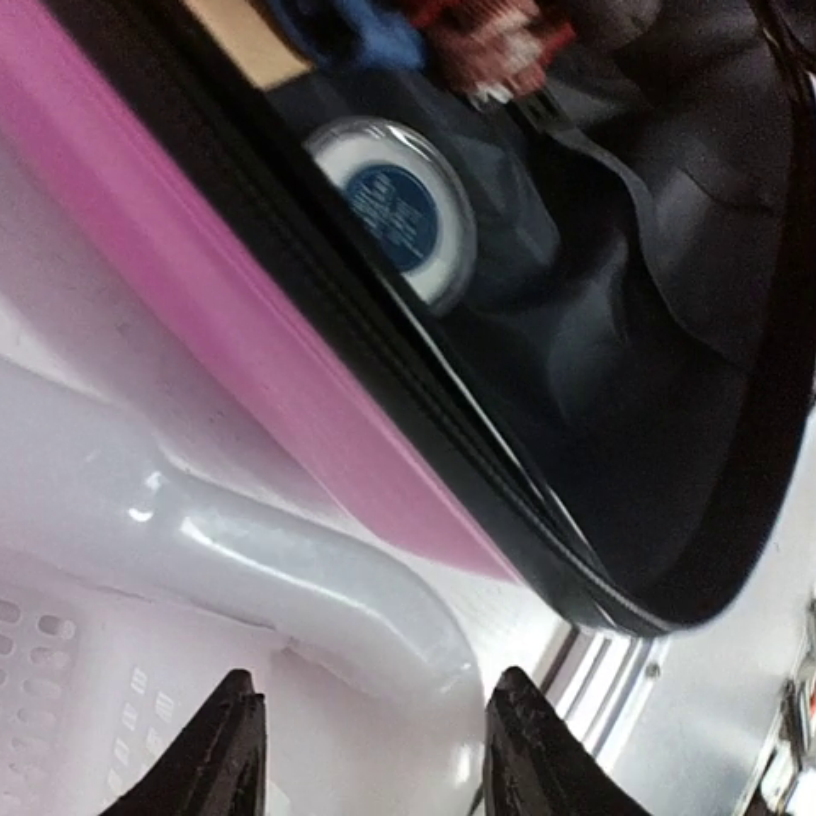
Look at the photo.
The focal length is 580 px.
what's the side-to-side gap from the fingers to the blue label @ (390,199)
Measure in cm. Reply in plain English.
0.3 centimetres to the right to line up with the blue label @ (390,199).
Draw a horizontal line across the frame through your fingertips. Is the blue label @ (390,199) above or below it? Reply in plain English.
The blue label @ (390,199) appears above the fingertips in the frame.
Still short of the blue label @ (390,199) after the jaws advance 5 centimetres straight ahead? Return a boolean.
true
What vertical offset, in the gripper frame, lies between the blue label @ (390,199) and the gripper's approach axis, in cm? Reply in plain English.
Looks like 7.0 centimetres up.
